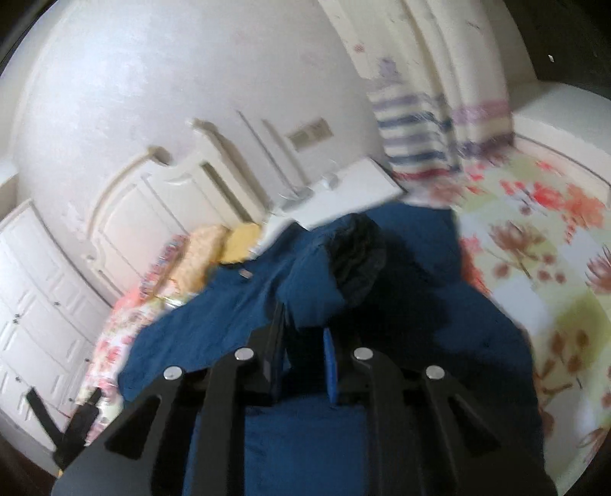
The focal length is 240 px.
Is the jacket seen at [420, 343] less than 270 mm out from the lens? Yes or no? yes
How far is the dark fur-trimmed hood seen at [359, 260] to the jacket seen at [420, 343]? In millimeters, please. A rough figure will do. 74 mm
Between pixel [292, 440] and pixel [354, 131], how far is it? In millimeters, please. A rough figure will do. 1033 mm
checking depth order, pixel [354, 131] or the dark fur-trimmed hood seen at [359, 260] nearer the camera? the dark fur-trimmed hood seen at [359, 260]
ok so pixel [282, 331] and pixel [323, 399], which one is further away from the camera in this shot pixel [323, 399]
Give me the direct distance from pixel [363, 272] to pixel [323, 399]. In millimeters, please. A rough figure will do. 103 mm
From the camera's viewpoint, is pixel [361, 84] closer in than pixel [403, 254]? Yes or no? no
Looking at this photo, what's the depth of pixel [292, 440]? In millimeters, please. A rough figure will do. 131 mm
